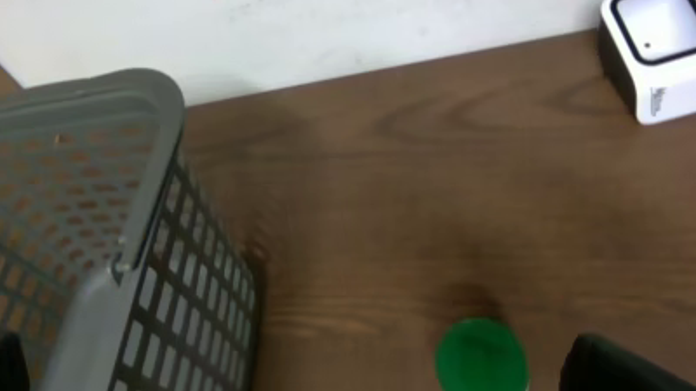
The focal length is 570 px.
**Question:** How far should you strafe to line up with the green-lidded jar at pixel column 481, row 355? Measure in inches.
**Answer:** Right by 5.6 inches

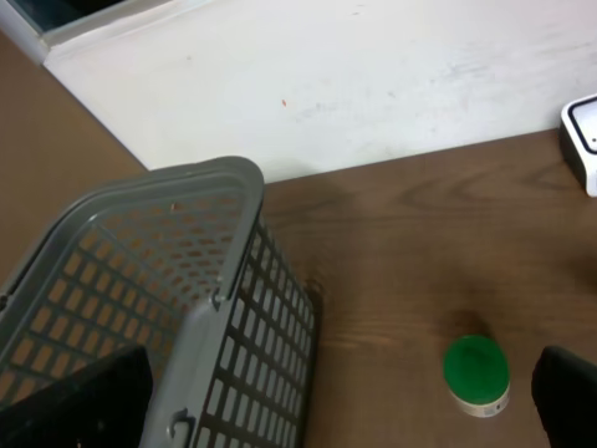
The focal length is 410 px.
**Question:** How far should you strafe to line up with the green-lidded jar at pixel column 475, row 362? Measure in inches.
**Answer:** Right by 5.6 inches

